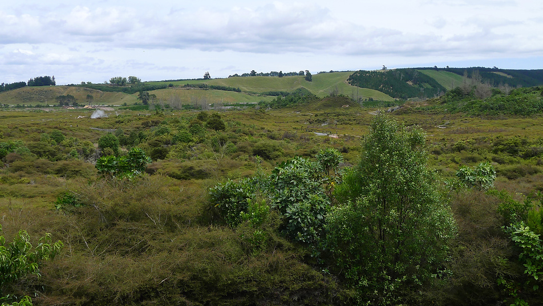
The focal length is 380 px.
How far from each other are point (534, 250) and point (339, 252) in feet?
17.9

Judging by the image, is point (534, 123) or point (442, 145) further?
point (534, 123)

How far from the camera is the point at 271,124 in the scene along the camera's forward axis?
73116 mm

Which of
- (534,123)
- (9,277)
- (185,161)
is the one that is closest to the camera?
(9,277)

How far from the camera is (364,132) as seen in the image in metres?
64.9

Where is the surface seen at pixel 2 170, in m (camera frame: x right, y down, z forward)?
(-19.88, 1.27, 28.94)

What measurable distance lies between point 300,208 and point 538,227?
7.01 meters

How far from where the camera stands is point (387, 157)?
438 inches

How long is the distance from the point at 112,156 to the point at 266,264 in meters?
9.17

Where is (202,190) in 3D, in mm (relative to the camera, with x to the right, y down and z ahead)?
(-2669, 1464, 14887)

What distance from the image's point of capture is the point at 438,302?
11.2 meters

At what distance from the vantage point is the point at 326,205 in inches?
515

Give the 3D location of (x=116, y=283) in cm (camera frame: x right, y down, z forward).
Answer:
(-399, 335, 1003)

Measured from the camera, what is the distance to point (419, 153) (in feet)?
37.0

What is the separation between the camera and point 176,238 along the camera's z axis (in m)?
12.0

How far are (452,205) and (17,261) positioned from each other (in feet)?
43.7

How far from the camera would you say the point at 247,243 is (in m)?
11.8

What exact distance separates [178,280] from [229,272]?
1.41 m

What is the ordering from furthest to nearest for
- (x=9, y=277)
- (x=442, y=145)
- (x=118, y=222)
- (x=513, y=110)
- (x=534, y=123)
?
(x=513, y=110) > (x=534, y=123) > (x=442, y=145) > (x=118, y=222) > (x=9, y=277)

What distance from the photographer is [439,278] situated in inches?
464

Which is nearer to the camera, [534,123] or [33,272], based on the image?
[33,272]

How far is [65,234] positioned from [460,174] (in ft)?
54.8

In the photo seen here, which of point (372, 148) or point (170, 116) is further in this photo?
point (170, 116)
